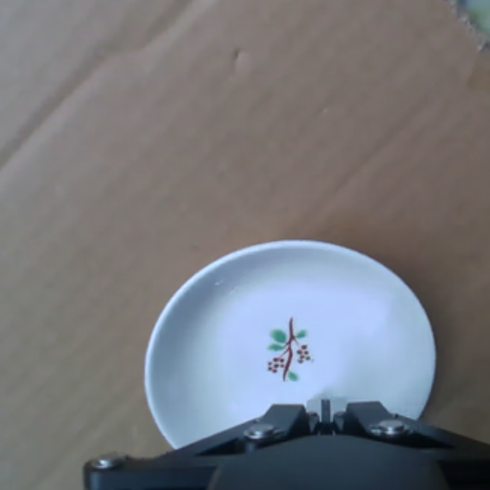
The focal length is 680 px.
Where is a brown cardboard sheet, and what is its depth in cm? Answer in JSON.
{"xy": [306, 116], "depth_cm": 22.9}
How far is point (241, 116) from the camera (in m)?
0.226
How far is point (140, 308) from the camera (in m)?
0.246
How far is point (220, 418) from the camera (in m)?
0.242
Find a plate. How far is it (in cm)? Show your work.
Location: (293, 327)
Endpoints: (147, 354), (427, 319)
Span in pixels = sqrt((427 - 147)^2 + (354 - 319)^2) = 282 px
True span: about 9.6 cm
Depth = focal length * true span / span in pixels = 680 * 9.6 / 282 = 23.1 cm
